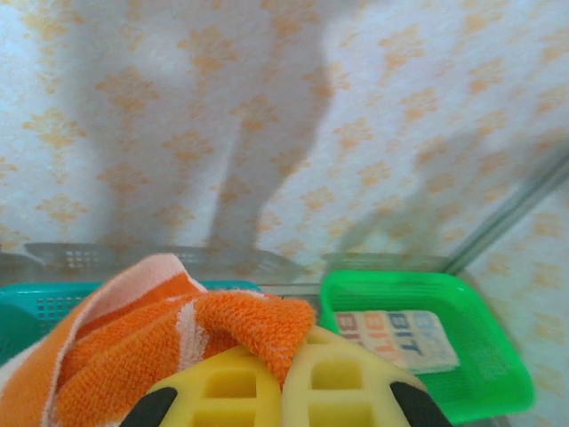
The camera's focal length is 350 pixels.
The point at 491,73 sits 457 mm from the camera.
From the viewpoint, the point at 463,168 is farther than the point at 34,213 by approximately 134 mm.
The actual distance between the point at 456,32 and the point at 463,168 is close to 249 mm.
